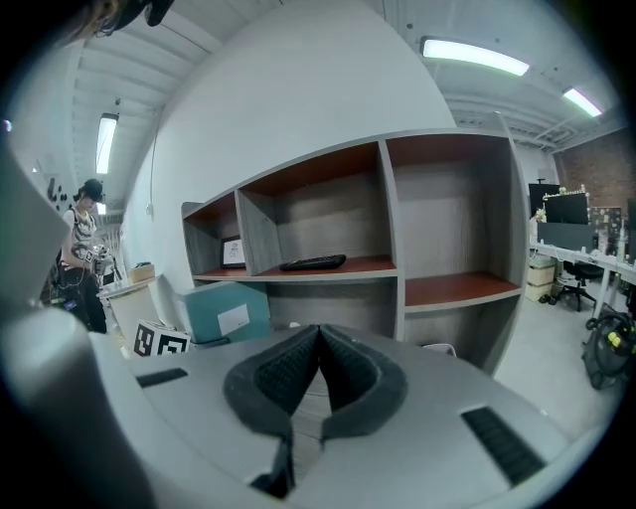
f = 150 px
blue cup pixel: Not in this picture.
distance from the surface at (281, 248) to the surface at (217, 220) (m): 0.326
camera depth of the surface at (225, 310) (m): 0.309
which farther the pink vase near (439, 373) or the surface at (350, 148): Not in this picture.
